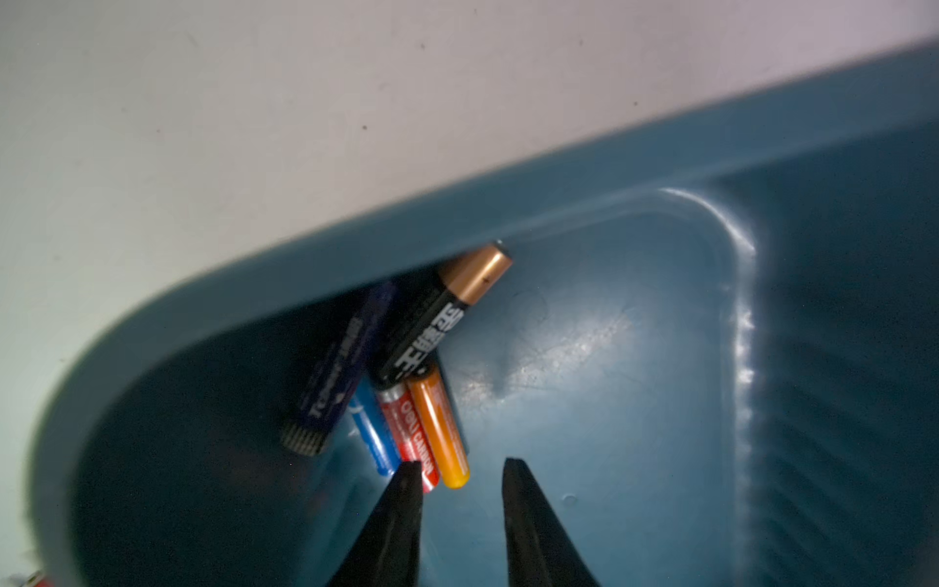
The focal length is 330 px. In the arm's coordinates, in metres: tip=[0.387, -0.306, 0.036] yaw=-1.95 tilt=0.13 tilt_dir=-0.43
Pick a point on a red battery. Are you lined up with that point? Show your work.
Red battery: at (409, 432)
Spot straight below the gripper: (465, 418)
Gap right in the image ≈ -0.020 m
Gap up in the image ≈ -0.002 m
Image right, in the arm's axes = (cos(yaw), sin(yaw)) = (cos(-1.95), sin(-1.95)) = (-0.370, -0.929)
Image up, in the arm's axes = (-sin(yaw), cos(yaw)) = (0.929, -0.370)
Move = gap right × image right + gap up × image up = -0.020 × (-0.370, -0.929) + (-0.002) × (0.929, -0.370) = (0.006, 0.019) m
Target = tip + move = (0.387, -0.306) + (0.006, 0.019) = (0.393, -0.287) m
Length of the move = √(0.006² + 0.019²) = 0.01992 m
Lined up (within 0.02 m)? 0.01992 < 0.02, so yes
